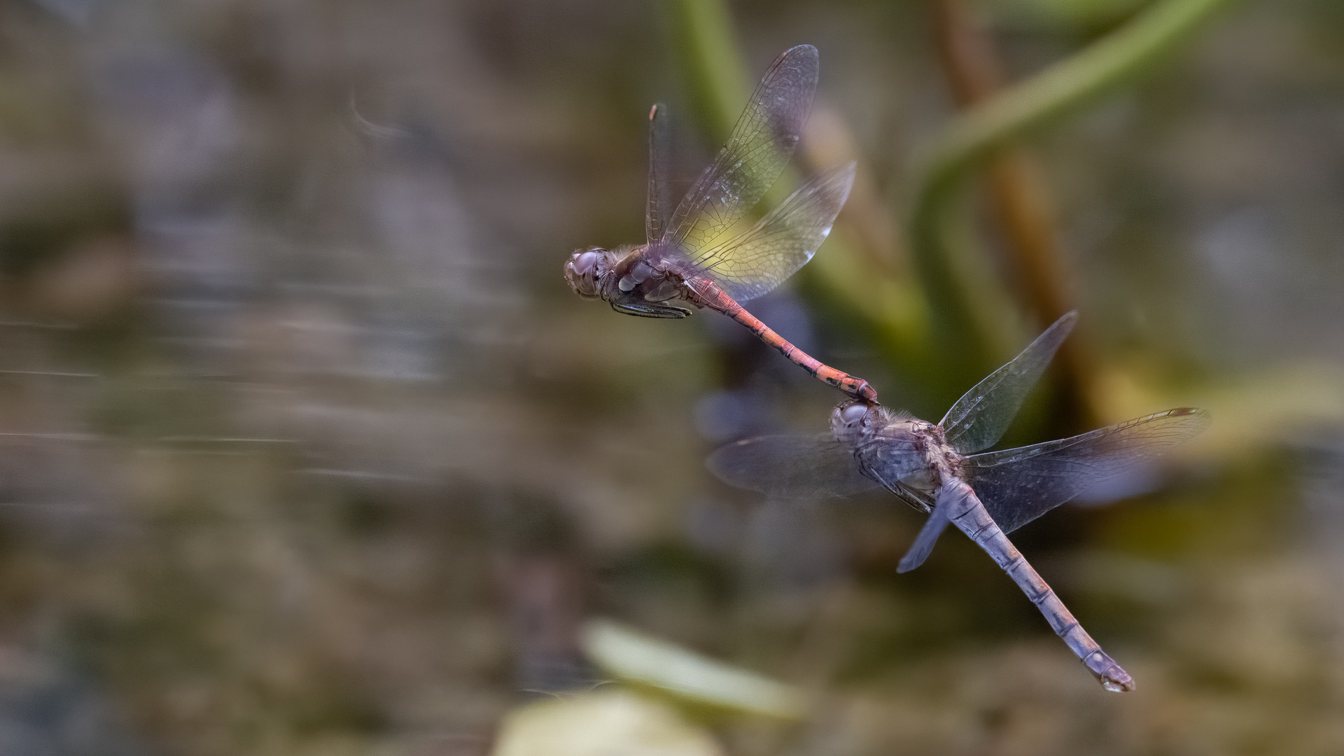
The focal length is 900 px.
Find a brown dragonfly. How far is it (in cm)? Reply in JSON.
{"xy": [967, 474], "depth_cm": 9.3}
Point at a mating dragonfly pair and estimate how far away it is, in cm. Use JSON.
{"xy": [860, 421], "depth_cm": 8.8}
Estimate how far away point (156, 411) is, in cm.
13.5
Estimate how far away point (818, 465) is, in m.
0.093
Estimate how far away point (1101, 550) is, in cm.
12.5
